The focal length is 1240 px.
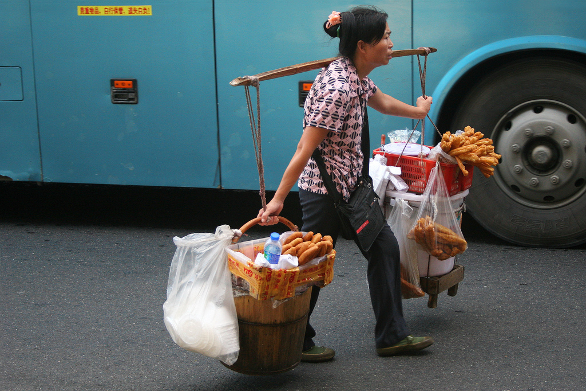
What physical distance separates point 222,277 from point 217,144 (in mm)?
4468

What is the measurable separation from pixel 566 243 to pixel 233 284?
417 centimetres

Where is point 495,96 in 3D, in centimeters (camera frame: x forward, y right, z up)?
(865, 142, 69)

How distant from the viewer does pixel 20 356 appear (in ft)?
20.1

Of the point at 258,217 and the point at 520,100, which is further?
the point at 520,100

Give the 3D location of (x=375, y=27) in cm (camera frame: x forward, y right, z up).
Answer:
(548, 36, 74)

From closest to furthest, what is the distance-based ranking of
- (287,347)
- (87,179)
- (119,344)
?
(287,347) < (119,344) < (87,179)

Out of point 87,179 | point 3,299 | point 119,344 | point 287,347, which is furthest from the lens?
point 87,179

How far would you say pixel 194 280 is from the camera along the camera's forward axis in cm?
509

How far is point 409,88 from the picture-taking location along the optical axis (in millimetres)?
8758

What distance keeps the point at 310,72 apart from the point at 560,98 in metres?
1.80

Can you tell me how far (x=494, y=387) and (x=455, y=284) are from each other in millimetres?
1472

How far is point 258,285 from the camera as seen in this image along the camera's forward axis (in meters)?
4.74

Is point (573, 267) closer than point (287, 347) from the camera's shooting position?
No

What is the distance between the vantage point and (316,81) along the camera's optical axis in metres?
5.52

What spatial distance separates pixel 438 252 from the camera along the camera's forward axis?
631cm

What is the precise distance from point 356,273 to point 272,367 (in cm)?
293

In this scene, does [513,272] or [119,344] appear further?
[513,272]

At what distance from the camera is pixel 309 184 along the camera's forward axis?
18.7ft

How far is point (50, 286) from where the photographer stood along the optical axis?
7.88 metres

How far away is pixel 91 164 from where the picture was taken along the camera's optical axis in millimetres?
9859

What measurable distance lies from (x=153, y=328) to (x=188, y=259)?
1.62m

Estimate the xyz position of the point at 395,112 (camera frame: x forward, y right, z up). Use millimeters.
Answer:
(6473, 538, 433)
